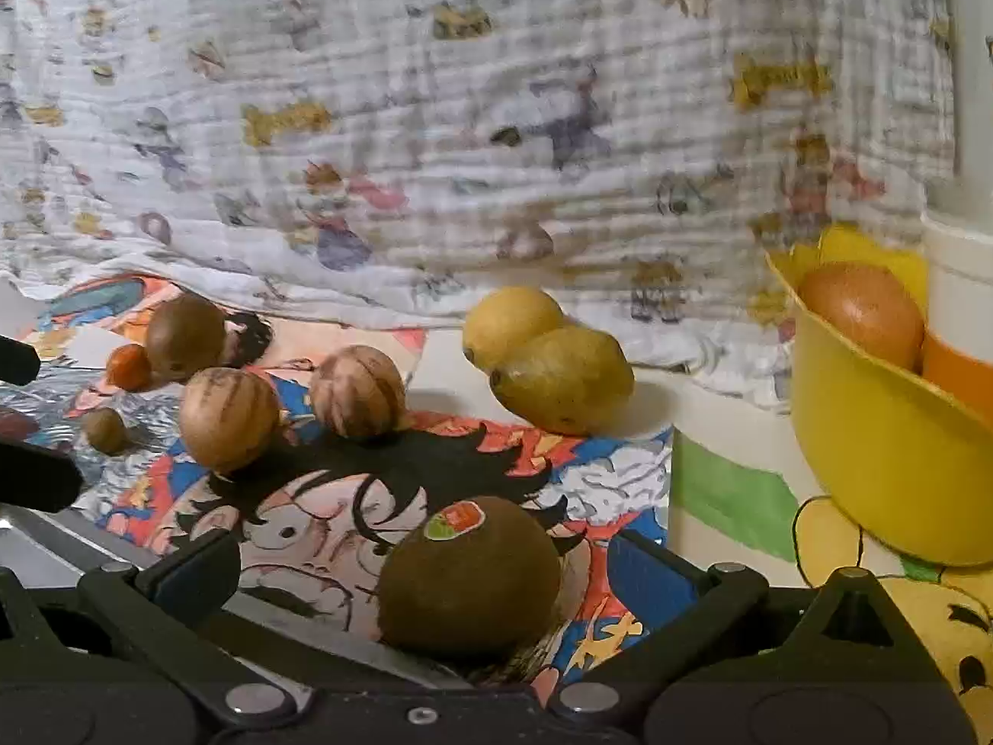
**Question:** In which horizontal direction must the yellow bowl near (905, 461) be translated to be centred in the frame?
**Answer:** left

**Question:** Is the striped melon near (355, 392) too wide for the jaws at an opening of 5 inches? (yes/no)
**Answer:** No.

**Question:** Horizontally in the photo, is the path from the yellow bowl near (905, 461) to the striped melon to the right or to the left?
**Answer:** left

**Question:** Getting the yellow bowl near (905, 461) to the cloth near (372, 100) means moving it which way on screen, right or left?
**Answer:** left

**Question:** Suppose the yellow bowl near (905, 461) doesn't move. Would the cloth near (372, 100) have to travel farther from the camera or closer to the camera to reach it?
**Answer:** closer

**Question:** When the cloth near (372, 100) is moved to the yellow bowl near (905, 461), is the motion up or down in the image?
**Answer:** down

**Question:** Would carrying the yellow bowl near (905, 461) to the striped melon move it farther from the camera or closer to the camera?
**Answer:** farther

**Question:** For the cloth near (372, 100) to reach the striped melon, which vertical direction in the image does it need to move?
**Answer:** down

